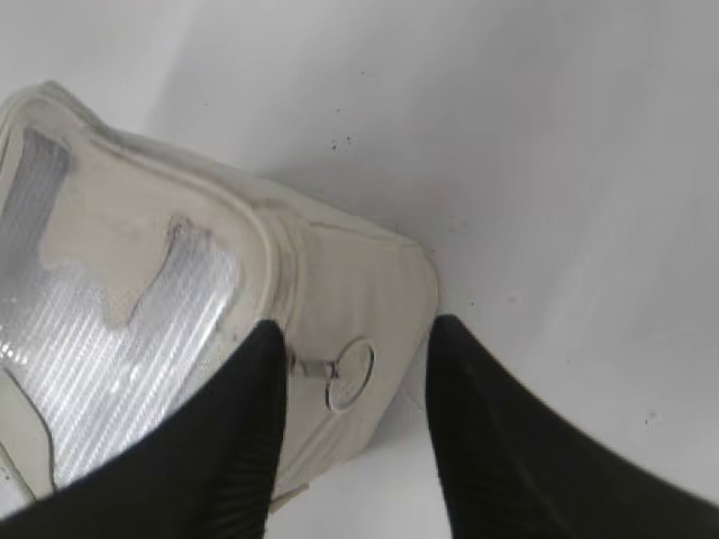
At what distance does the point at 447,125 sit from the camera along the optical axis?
10.82 inches

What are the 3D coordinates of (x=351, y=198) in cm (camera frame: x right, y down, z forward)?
(-0.6, -2.7, 29.5)

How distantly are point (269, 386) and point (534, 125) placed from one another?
0.653 feet

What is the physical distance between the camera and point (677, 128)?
0.227 metres

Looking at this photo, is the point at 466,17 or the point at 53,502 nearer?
the point at 53,502

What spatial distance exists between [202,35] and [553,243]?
0.267 meters

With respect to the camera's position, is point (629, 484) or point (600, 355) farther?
point (600, 355)

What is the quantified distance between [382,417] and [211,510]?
8.15 inches

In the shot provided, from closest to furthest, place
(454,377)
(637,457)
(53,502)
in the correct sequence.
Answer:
(53,502) → (454,377) → (637,457)

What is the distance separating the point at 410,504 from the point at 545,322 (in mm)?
103

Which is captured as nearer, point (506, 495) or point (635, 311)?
point (506, 495)

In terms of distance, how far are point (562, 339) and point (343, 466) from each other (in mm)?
121

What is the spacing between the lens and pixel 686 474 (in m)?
0.206

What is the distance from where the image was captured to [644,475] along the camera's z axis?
2.60 inches

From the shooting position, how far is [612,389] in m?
0.223

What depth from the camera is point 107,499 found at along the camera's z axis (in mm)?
62

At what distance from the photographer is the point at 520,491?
0.205 feet

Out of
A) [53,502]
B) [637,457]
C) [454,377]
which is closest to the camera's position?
[53,502]

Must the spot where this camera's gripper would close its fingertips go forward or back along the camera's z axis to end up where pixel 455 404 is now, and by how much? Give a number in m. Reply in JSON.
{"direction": "back", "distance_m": 0.026}

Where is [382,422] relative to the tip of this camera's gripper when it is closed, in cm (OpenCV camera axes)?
(1.1, 5.8, 14.3)

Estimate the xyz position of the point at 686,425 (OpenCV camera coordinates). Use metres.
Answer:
(0.122, 0.066, 0.209)

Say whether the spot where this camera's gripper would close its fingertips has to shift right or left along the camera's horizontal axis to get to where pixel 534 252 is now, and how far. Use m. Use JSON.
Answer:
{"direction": "right", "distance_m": 0.078}

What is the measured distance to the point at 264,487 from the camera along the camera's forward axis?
0.329 ft

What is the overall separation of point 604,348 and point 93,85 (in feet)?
1.266

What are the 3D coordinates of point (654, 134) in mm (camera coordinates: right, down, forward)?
(121, -48, 231)

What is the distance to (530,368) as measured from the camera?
238mm

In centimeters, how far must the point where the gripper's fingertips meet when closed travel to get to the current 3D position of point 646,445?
15.3
